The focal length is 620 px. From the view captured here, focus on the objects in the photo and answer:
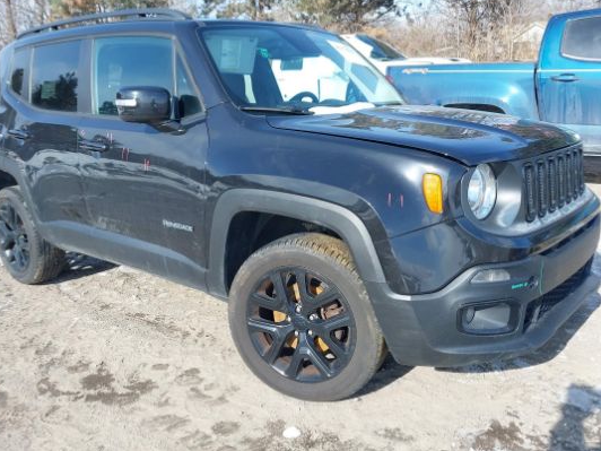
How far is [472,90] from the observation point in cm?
694

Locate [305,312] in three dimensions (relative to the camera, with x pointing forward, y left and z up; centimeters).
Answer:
(289, -2, -41)

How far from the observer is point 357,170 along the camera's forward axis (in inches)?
102

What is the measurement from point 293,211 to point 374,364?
0.77 metres

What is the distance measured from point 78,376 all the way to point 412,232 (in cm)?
204

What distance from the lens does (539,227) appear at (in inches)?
107

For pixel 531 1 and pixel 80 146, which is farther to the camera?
pixel 531 1

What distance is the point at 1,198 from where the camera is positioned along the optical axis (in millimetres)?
4724

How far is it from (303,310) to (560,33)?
5539mm

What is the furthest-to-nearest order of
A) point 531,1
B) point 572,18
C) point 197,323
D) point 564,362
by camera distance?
point 531,1
point 572,18
point 197,323
point 564,362

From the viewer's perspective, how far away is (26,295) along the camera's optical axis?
4.60 metres

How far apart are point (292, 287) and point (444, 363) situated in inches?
31.0

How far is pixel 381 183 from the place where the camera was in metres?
2.53

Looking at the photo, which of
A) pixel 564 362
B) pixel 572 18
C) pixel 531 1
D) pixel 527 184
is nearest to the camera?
pixel 527 184

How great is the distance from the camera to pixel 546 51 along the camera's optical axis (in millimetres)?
6877

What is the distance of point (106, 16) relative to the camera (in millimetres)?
3937

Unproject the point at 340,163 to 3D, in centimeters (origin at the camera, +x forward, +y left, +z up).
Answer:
(263, -17, 27)

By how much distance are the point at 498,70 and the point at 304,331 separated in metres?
5.05

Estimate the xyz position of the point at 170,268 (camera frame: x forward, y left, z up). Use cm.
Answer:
(344, 73, -24)

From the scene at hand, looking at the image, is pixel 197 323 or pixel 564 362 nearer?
pixel 564 362

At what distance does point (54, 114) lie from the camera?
4.05m

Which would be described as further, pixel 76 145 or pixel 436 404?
pixel 76 145

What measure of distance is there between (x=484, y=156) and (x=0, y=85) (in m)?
3.85
